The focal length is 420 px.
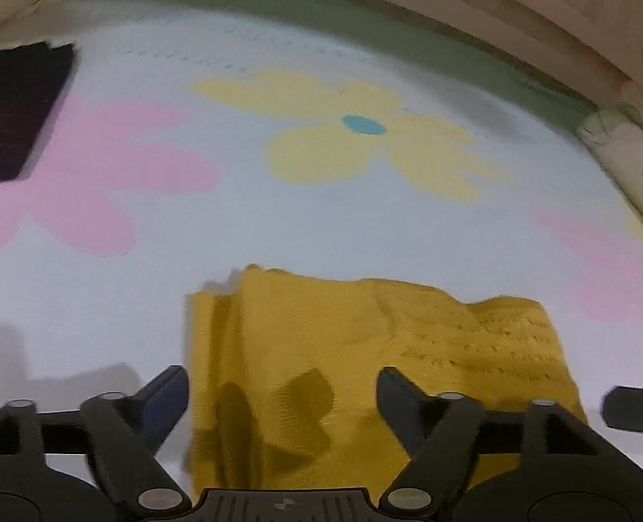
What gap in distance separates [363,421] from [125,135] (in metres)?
0.28

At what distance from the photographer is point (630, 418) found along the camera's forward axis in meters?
0.13

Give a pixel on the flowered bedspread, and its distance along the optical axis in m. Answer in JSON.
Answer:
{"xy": [289, 217], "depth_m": 0.288}

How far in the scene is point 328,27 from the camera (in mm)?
666

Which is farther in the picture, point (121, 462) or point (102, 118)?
point (102, 118)

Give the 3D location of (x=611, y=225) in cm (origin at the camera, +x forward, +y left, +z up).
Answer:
(49.1, -41.2, 5.5)

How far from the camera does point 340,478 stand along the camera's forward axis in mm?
150

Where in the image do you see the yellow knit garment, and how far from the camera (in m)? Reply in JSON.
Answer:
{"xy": [361, 365], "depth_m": 0.192}

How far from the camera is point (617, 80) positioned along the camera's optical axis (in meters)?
0.93

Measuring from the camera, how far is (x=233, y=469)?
0.15 metres

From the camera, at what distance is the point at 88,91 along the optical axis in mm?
332

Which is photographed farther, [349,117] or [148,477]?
[349,117]

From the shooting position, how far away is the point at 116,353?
18.0 centimetres

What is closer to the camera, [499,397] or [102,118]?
[499,397]

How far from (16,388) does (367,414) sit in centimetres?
16.0

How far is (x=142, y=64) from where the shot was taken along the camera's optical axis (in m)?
0.40

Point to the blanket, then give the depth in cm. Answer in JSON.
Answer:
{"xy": [153, 86], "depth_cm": 36.5}

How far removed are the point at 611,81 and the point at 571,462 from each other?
1.31 metres

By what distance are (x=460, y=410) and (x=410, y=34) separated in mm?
896

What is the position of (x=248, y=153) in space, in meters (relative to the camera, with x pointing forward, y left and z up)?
(0.330, 0.058, 0.088)
